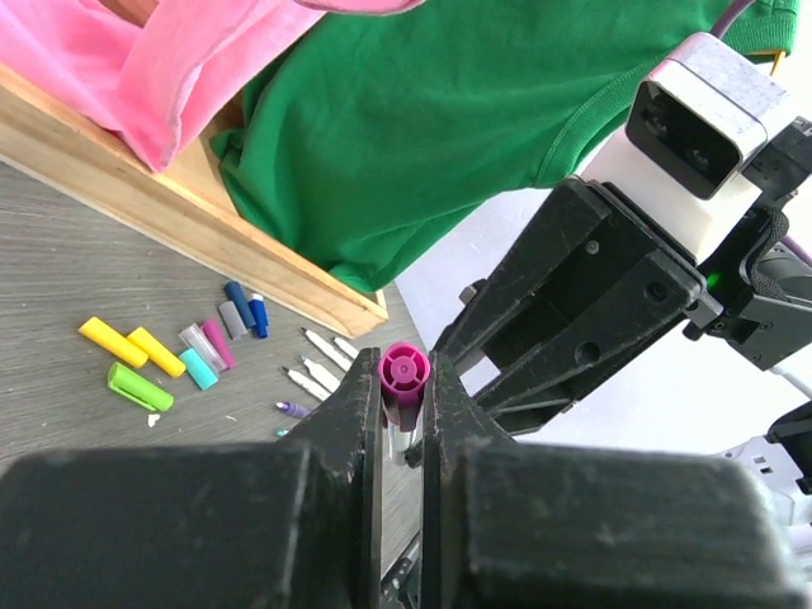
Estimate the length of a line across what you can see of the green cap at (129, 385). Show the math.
Real size ≈ 4.1 cm
Edge pixels: (109, 372), (168, 409)
Size in the image = √((168 − 109)² + (409 − 372)²) = 70 px
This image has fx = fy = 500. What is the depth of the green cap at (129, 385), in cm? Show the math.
Distance = focal length × real size / size in the image = 500 × 4.1 / 70 = 29.3 cm
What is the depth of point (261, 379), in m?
0.414
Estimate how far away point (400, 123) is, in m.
0.443
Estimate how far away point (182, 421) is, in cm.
32.6
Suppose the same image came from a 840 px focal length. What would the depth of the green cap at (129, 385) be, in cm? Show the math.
Distance = focal length × real size / size in the image = 840 × 4.1 / 70 = 49.2 cm
